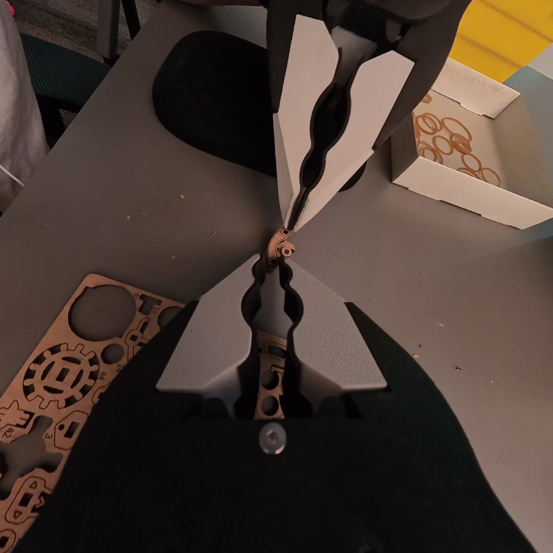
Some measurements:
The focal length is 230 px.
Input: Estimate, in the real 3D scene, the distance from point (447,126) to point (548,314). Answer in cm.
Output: Measured point to point, point (447,126) and point (548,314) are 23.7 centimeters apart.
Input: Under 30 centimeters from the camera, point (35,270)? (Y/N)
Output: Y
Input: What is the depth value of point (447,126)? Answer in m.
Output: The distance between the lens and point (447,126) is 0.288 meters.
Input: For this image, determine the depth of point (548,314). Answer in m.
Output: Point (548,314) is at a depth of 0.226 meters.
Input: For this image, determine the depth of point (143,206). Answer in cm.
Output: Looking through the camera, point (143,206) is about 15.5 centimeters away.
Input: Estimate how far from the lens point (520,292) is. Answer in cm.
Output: Point (520,292) has a depth from the camera of 22.7 centimeters.
